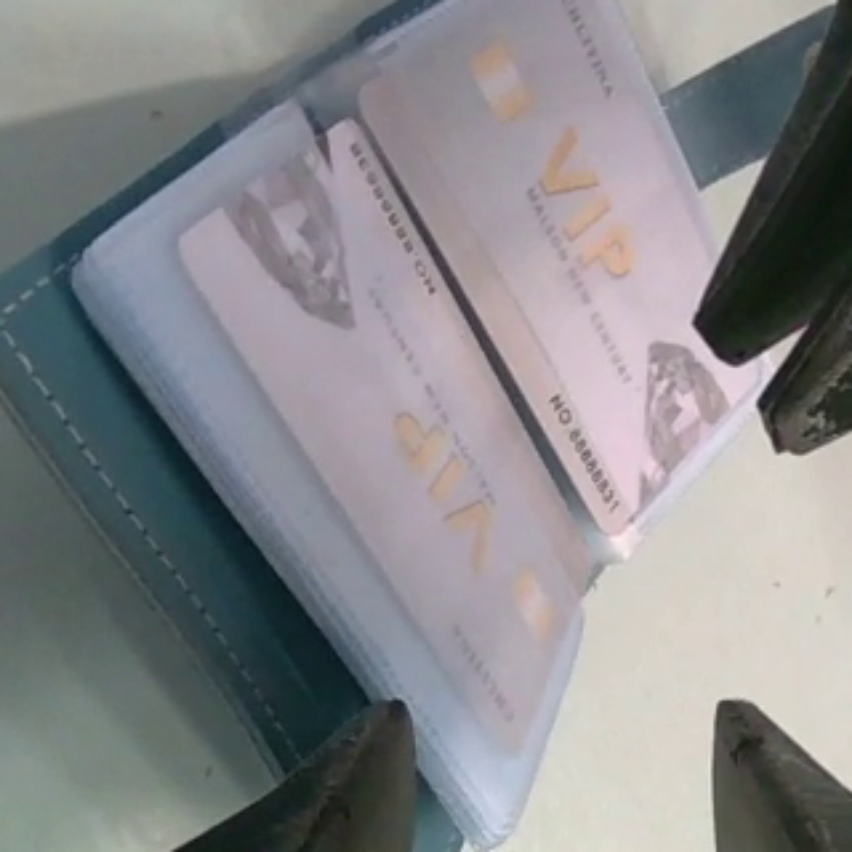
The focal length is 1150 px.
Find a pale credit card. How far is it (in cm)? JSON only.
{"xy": [312, 267], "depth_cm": 15.4}
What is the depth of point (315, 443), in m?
0.145
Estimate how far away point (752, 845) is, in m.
0.117
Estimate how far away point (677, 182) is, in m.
0.215
